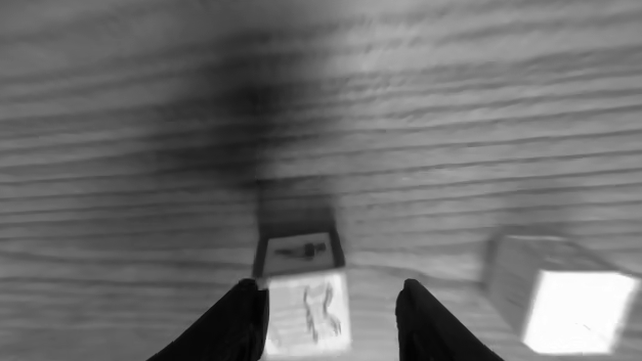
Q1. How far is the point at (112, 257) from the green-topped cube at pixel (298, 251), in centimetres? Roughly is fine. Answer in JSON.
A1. {"answer_cm": 7}

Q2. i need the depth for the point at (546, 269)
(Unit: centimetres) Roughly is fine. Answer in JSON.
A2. {"answer_cm": 11}

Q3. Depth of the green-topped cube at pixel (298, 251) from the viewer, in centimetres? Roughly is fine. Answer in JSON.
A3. {"answer_cm": 11}

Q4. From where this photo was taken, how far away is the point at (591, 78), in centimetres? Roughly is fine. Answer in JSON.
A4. {"answer_cm": 12}

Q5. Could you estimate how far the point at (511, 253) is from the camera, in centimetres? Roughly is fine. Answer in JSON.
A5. {"answer_cm": 13}

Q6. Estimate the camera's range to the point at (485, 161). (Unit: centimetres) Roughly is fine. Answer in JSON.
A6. {"answer_cm": 12}

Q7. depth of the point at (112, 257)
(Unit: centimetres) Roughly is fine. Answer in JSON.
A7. {"answer_cm": 13}

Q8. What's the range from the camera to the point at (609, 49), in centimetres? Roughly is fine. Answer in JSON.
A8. {"answer_cm": 11}

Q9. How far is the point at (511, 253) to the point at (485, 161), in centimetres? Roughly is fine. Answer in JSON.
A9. {"answer_cm": 4}

